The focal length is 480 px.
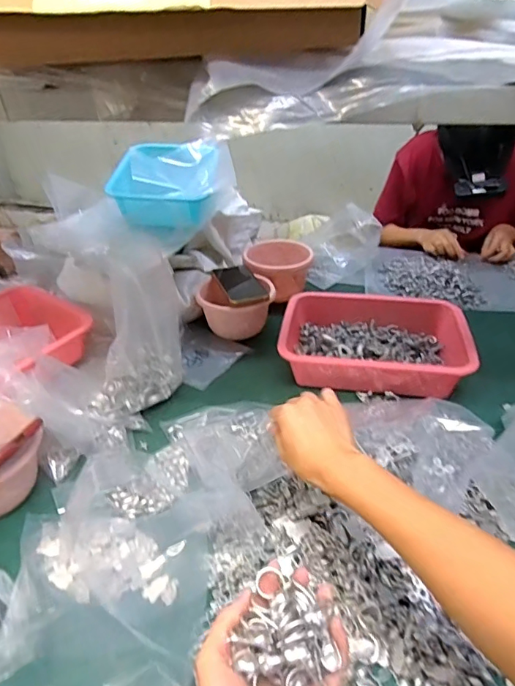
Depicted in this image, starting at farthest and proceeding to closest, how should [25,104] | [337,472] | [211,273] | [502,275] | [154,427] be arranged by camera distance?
[502,275], [211,273], [154,427], [25,104], [337,472]

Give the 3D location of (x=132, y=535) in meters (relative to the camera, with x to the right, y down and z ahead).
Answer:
(-0.145, 0.224, 0.561)

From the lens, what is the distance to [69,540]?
0.560 m

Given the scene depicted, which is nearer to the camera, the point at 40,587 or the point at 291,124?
the point at 291,124

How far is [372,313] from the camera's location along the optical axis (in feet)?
3.055

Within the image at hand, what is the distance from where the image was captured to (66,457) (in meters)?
0.672

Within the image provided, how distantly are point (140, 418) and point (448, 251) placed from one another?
2.899 ft

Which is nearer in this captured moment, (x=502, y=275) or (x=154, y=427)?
(x=154, y=427)

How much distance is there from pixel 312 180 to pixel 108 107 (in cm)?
188.6

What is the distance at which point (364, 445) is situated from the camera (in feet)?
1.985

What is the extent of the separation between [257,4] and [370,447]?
47.4 centimetres

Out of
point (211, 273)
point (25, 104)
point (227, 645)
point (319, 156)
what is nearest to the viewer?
point (227, 645)

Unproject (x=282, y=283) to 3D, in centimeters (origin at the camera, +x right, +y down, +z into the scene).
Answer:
(5.3, -12.5, 100.8)

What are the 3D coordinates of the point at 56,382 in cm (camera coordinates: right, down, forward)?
(-28.8, 5.6, 69.2)

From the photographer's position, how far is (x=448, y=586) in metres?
0.328

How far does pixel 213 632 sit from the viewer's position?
0.322m

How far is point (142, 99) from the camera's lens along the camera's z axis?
45.9 centimetres

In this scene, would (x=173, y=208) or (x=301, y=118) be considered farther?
(x=173, y=208)

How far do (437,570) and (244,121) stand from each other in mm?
393

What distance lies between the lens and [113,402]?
2.366 ft

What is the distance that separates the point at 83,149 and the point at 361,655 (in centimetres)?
263.0

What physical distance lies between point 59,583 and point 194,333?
522 millimetres

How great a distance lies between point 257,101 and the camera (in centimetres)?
42.4
